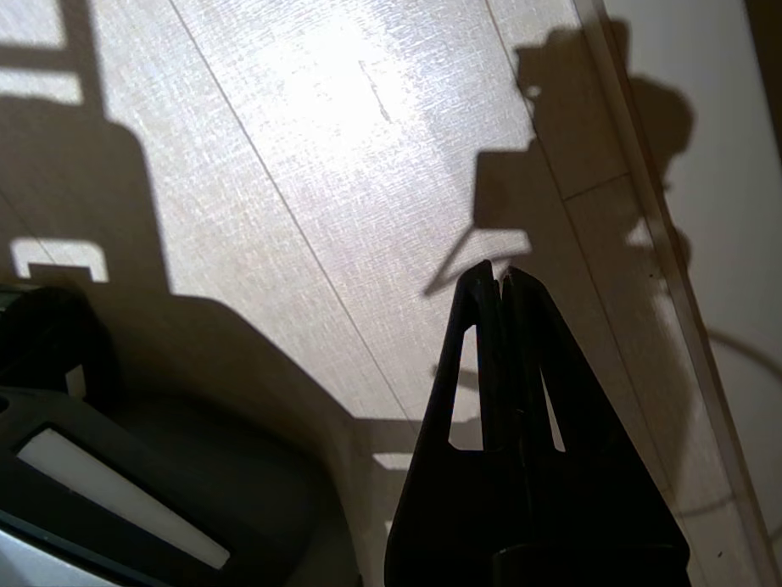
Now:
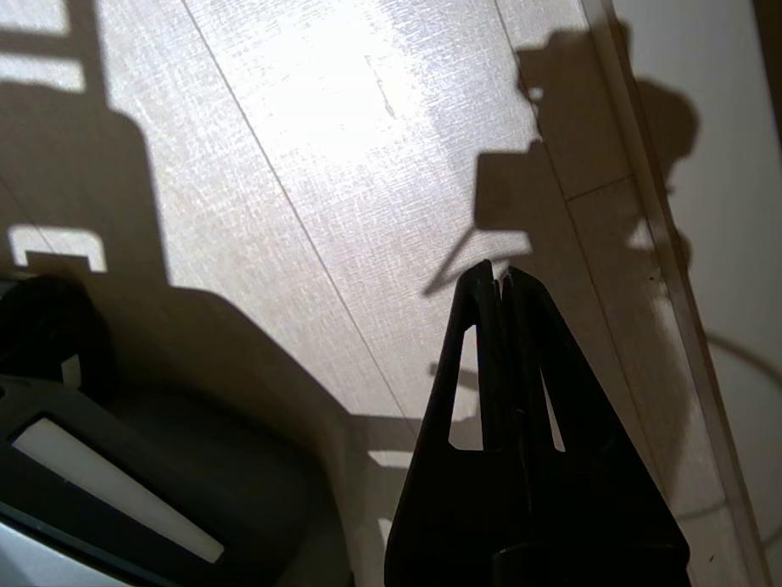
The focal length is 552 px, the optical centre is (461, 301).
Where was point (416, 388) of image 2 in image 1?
[418, 390]
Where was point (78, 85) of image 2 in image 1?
[75, 98]
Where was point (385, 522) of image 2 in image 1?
[389, 525]
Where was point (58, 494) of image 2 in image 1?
[64, 503]
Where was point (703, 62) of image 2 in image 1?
[695, 58]
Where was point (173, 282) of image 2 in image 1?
[174, 290]
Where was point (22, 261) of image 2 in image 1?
[25, 273]
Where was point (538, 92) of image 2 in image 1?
[535, 89]
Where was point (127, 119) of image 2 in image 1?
[125, 130]
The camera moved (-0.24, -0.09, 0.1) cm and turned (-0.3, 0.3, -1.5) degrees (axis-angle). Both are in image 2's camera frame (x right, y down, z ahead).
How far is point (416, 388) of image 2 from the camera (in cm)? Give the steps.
Same point in image 1: (418, 390)
Lens distortion: small
With the camera's turn undone = (418, 390) rotated by (0.3, -0.3, 1.5) degrees = (413, 386)
Disparity in x = 413 - 416 = -3 px, too small to triangulate
Depth ≈ 50.3 cm
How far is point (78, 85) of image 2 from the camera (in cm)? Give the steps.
Same point in image 1: (75, 98)
Lens distortion: small
With the camera's turn undone = (75, 98) rotated by (0.3, -0.3, 1.5) degrees = (75, 84)
Disparity in x = 75 - 78 = -3 px, too small to triangulate
Depth ≈ 39.9 cm
